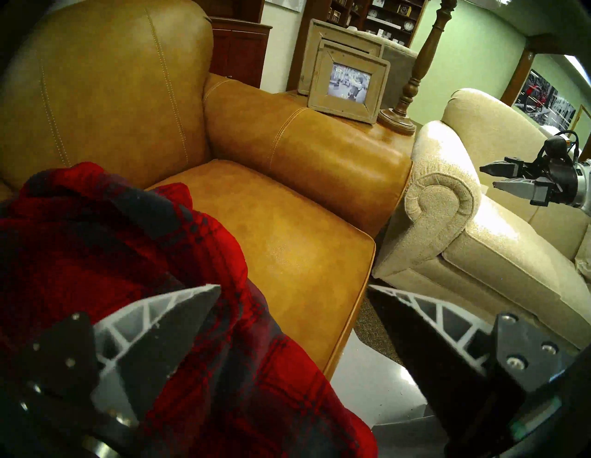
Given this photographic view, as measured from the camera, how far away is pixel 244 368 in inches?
7.65

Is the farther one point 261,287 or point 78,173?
point 261,287

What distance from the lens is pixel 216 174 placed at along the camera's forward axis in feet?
1.844

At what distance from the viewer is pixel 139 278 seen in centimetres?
15.2

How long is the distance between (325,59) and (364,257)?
28.07 inches

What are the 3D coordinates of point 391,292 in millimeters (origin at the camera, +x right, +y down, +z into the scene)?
(41, 27, 92)

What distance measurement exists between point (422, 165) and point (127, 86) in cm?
83.9

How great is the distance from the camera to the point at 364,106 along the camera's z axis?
33.59 inches

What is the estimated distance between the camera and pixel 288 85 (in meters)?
2.971

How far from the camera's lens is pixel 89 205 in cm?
15.7

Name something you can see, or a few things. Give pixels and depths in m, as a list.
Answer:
- blanket [112, 249]: 0.159 m

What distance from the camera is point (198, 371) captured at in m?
0.168

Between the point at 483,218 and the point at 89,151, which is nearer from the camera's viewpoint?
the point at 89,151

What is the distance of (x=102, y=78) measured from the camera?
355 mm

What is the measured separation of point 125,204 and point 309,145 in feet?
1.630

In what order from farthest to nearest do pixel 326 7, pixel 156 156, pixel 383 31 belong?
pixel 383 31 > pixel 326 7 > pixel 156 156

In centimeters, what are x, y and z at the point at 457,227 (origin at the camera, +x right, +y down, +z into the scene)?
(55.4, -0.2, 71.0)

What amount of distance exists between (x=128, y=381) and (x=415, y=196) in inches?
32.63
